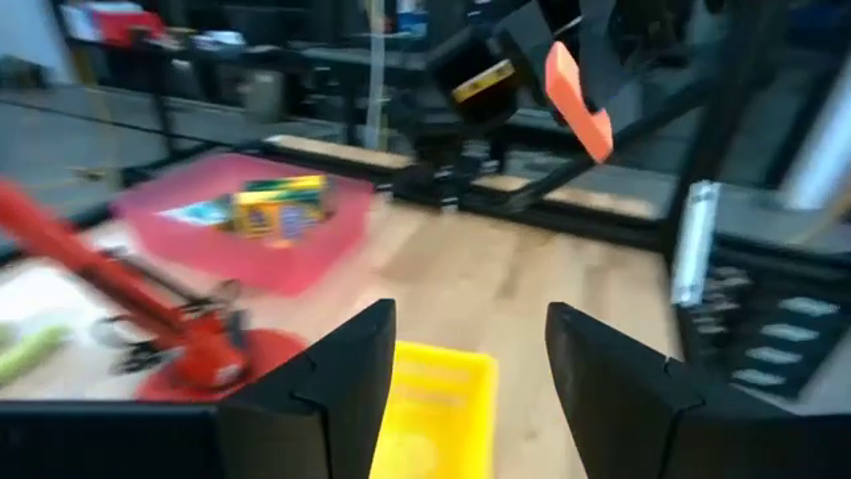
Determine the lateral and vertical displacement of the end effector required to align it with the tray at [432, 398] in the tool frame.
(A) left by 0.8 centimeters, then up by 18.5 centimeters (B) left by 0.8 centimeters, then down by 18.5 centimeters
B
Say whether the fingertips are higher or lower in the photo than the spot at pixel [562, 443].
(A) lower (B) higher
B
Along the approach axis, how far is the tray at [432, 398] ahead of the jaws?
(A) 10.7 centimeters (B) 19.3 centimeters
B
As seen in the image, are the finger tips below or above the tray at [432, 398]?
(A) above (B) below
A
